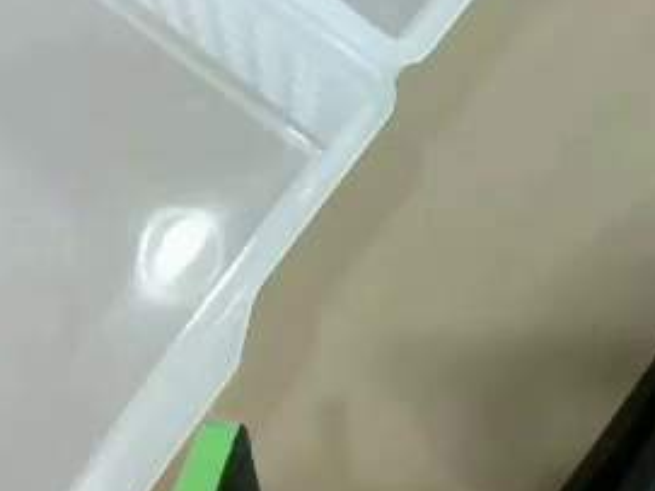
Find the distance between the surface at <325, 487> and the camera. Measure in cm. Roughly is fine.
Looks like 26 cm.
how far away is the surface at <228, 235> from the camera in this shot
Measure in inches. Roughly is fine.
Depth: 10 in.
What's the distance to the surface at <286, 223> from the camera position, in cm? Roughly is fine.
Maybe 19 cm.
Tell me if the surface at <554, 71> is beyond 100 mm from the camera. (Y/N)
Y
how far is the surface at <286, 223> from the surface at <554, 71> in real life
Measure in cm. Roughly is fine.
Looks like 12 cm.
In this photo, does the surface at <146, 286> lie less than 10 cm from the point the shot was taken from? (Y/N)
N
